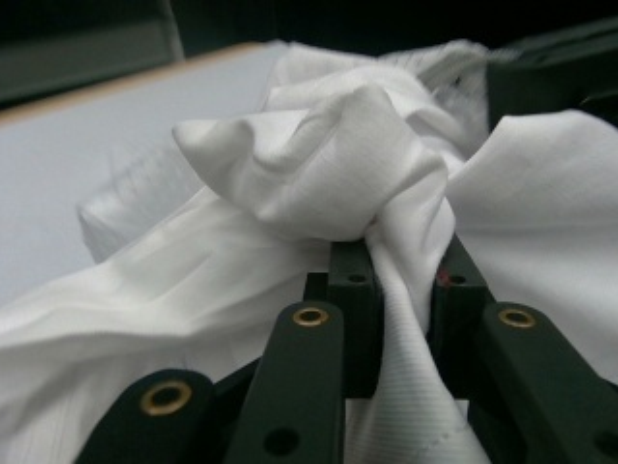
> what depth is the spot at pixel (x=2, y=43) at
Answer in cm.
137.3
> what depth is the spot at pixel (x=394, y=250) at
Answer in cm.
8.6
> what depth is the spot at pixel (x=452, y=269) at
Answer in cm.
7.9
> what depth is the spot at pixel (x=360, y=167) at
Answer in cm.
8.6
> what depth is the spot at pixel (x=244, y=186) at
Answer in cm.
10.4
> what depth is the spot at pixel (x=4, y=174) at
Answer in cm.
32.5
